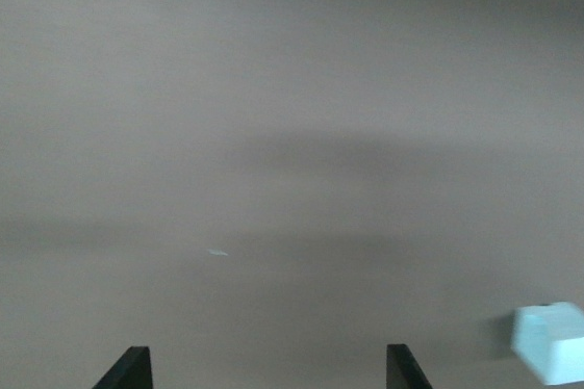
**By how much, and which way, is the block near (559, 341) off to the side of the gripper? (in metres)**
0.282 right

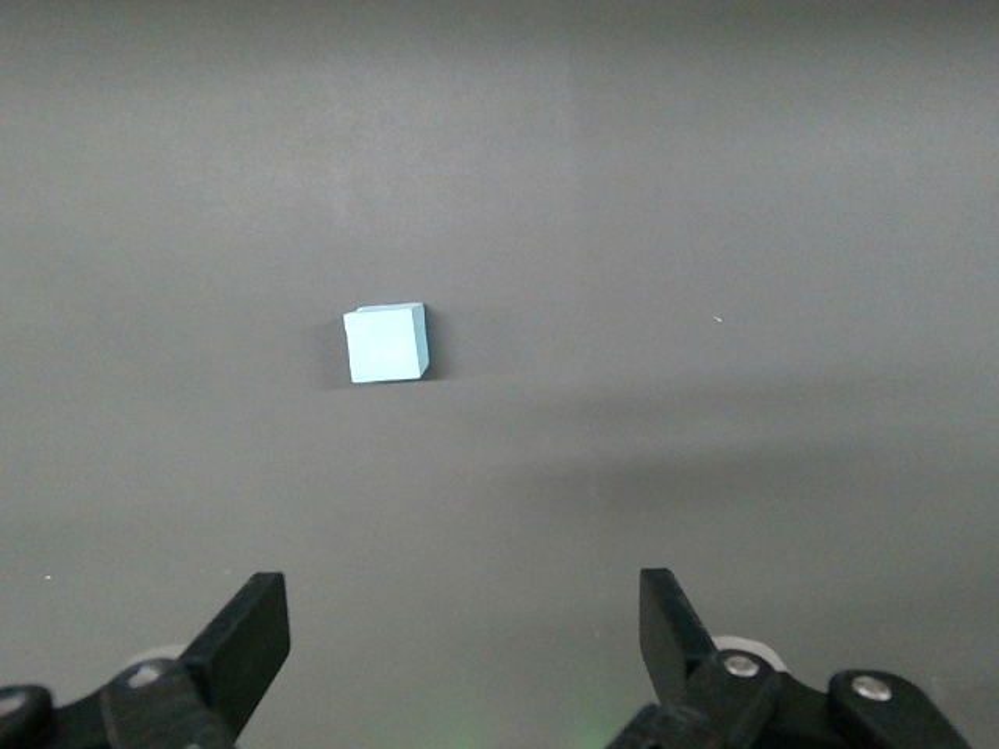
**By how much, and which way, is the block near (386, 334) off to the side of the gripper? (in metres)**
0.088 left

